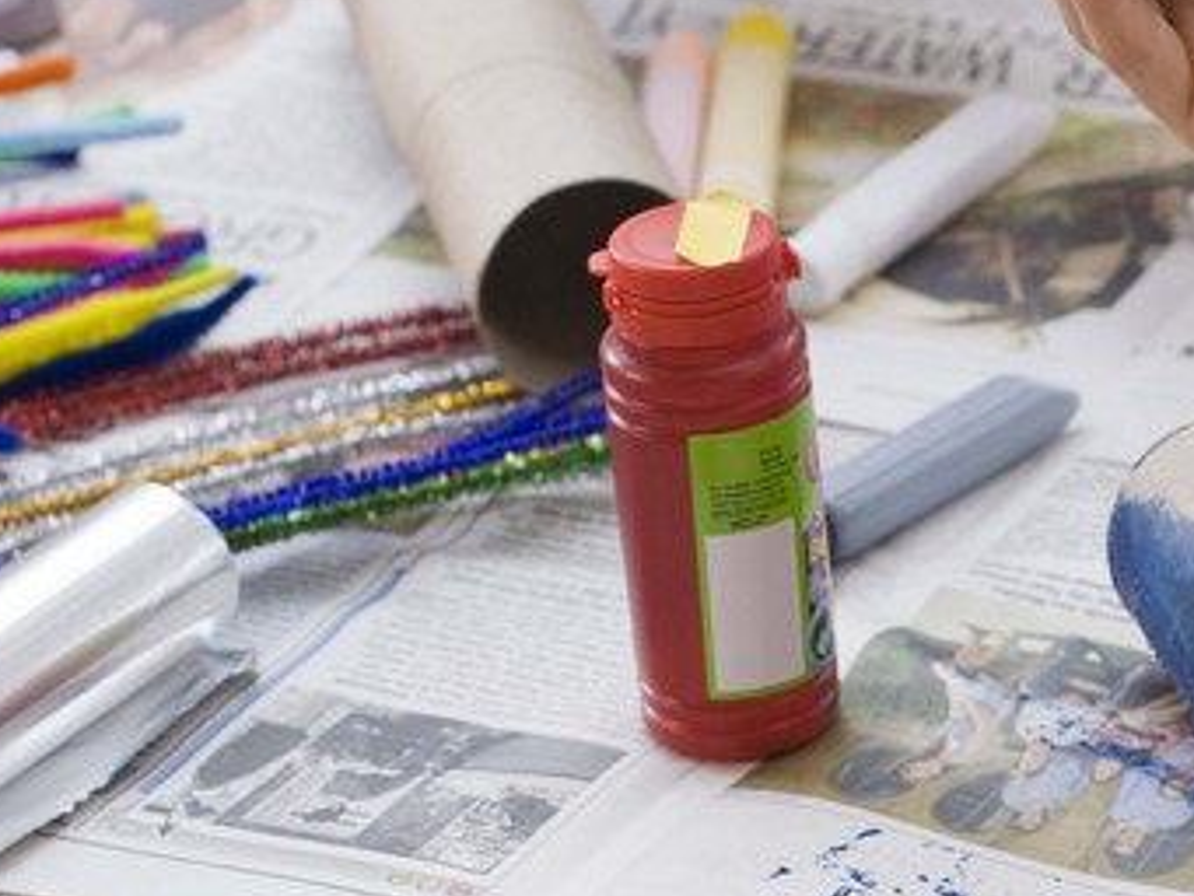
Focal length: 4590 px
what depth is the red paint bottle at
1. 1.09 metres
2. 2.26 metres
1. 1.09 metres
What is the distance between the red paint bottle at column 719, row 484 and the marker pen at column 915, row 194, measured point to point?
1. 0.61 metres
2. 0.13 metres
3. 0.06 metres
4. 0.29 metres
4. 0.29 metres
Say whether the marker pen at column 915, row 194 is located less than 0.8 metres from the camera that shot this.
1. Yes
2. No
2. No
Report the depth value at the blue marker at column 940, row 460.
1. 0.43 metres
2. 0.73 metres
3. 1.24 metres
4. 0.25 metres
3. 1.24 metres
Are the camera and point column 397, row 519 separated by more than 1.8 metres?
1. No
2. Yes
1. No
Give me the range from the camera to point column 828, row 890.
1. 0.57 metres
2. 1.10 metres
2. 1.10 metres
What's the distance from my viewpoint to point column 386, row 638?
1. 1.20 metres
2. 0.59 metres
1. 1.20 metres
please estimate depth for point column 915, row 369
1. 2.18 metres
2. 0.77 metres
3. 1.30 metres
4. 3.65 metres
3. 1.30 metres
